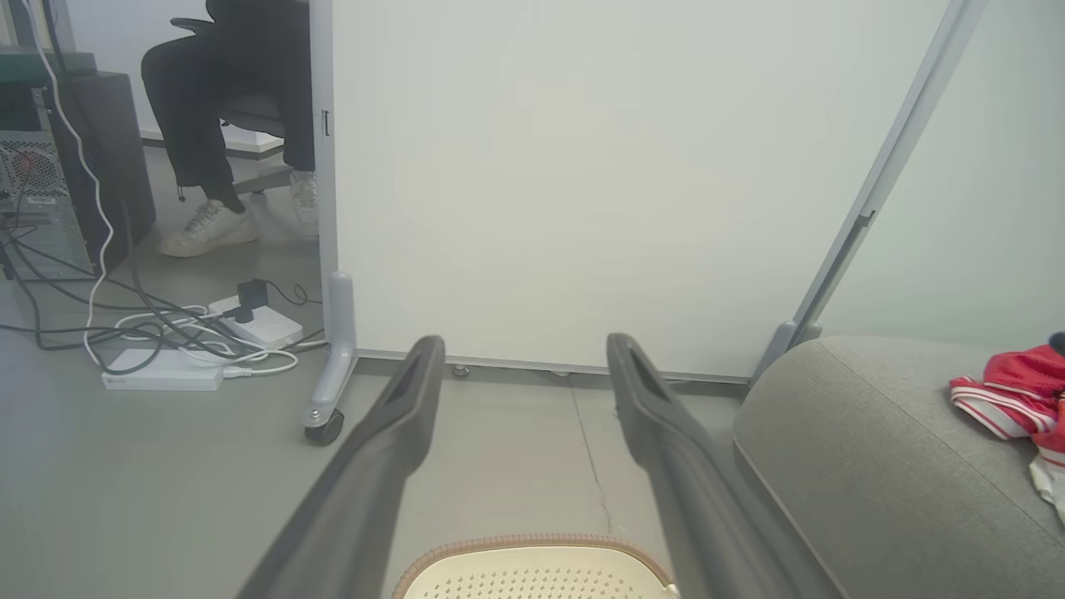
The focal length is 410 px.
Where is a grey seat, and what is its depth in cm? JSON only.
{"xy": [922, 518], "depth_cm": 39.6}
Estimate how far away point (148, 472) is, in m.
0.572
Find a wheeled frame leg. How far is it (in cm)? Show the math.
Position in the image: (323, 418)
Endpoints: (319, 443), (350, 278)
Span in the image = √((350 − 319)² + (443 − 278)²) = 168 px
True span ≈ 27.6 cm
Depth = focal length × true span ÷ span in the image = 410 × 27.6 ÷ 168 = 67.4 cm
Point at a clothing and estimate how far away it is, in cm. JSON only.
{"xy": [250, 56], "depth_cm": 100.8}
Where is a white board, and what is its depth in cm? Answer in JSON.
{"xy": [608, 150], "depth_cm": 66.0}
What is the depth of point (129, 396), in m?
0.682
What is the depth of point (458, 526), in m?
0.588
